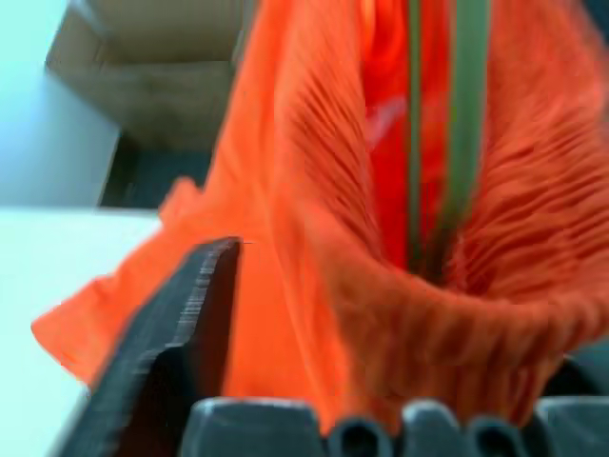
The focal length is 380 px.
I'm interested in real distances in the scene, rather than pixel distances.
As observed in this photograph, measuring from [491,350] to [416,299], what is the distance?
19 millimetres

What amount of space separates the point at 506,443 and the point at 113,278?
0.740 ft

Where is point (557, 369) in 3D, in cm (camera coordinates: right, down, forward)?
(5.1, 2.8, 7.4)

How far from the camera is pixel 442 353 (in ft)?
0.280

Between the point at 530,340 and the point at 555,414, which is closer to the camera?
the point at 555,414

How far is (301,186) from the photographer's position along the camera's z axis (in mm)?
110

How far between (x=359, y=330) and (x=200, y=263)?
1.63 inches

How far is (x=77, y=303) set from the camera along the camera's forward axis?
0.228m

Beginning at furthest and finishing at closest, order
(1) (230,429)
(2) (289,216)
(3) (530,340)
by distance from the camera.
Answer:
(2) (289,216), (3) (530,340), (1) (230,429)

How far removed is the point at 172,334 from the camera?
64 millimetres

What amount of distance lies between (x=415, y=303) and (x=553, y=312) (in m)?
0.030

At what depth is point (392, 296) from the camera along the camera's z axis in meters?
0.087

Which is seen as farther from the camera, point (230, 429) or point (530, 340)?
point (530, 340)

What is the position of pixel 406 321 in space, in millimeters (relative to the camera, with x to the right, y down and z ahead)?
(25, 22, 87)

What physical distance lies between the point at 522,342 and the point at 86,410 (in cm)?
8.4

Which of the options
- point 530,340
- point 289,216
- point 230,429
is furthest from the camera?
point 289,216

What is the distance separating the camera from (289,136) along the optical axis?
11.4 cm

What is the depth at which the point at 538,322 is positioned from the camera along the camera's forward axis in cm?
8.1

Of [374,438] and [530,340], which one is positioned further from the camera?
[530,340]

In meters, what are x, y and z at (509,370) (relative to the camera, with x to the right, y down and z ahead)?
(0.046, 0.031, 0.081)

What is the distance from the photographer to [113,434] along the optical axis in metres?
0.053

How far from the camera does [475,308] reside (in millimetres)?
83
